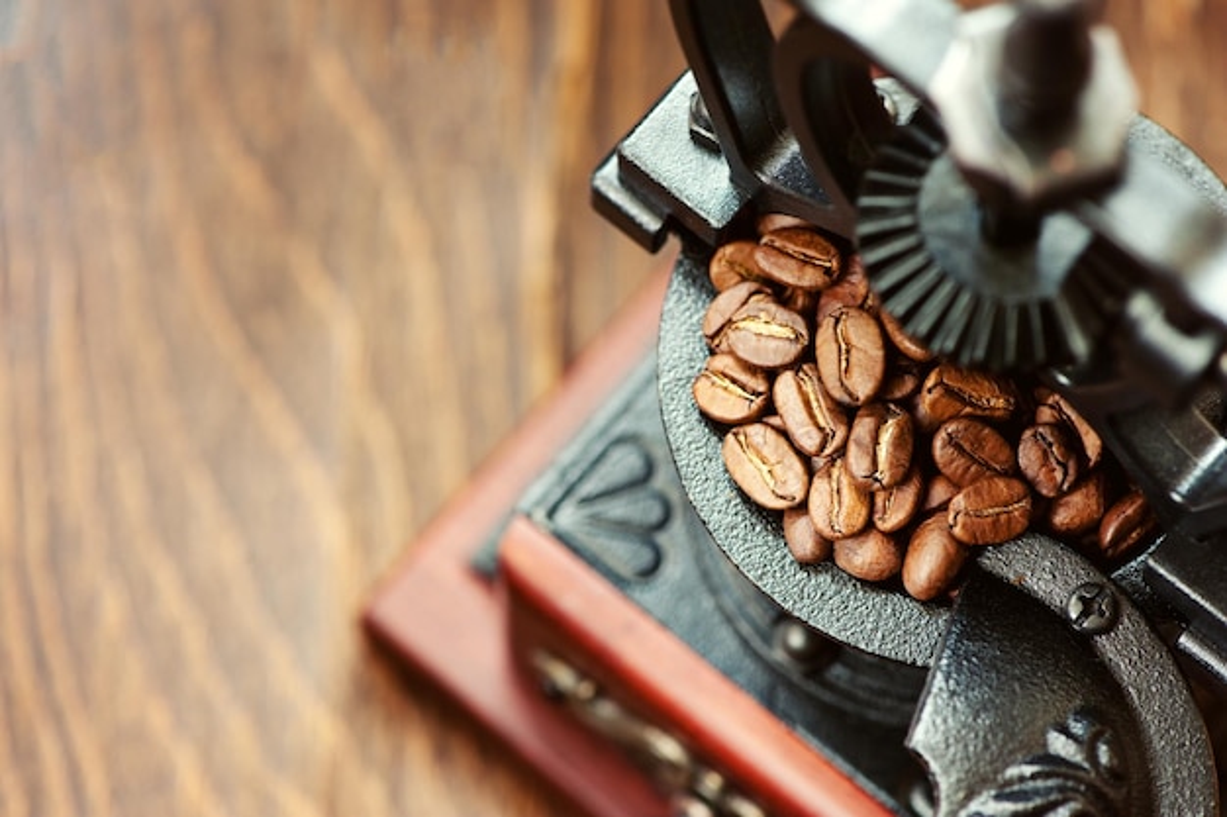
Q: dist the coffee bean seen at (963, 396) to the pile of coffee beans seen at (886, 428)? In millimetres, please. Tell me briefly.
A: approx 10 millimetres
Q: Please report the distance between the lens and the pile of coffee beans seen at (886, 428). In millimetres, please. Answer in a sentence.
A: I'd estimate 316 millimetres.
Q: The roasted coffee bean seen at (851, 355) from the grinder gear wheel seen at (973, 265), distance? In millimetres, please. Tell me briefly.
A: About 36 millimetres, straight-line.
Q: Is the roasted coffee bean seen at (851, 355) out past 100 millimetres from the camera? Write 1 for yes and 0 for no.
A: 1
Q: Not the pixel distance, the real one: how far is pixel (861, 96) from pixel (749, 104)? In millimetres, please. Tell me briefly.
A: ~16 millimetres
